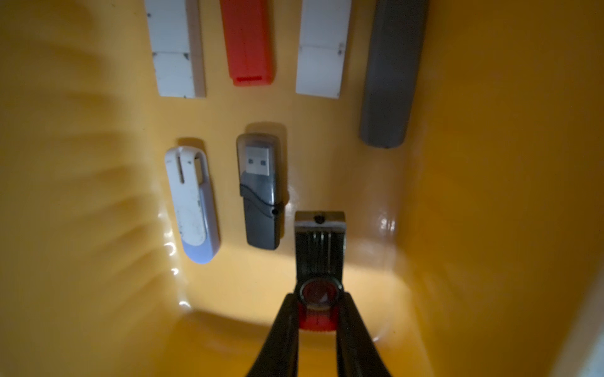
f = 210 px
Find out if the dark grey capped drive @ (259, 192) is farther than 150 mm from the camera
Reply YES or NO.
NO
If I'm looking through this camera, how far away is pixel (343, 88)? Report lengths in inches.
3.5 in
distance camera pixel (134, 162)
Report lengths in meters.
0.098 m
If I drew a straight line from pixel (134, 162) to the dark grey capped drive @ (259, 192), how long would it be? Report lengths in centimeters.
6.0 cm
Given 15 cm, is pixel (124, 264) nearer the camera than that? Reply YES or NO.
YES
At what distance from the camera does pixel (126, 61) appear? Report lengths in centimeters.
8.9 cm
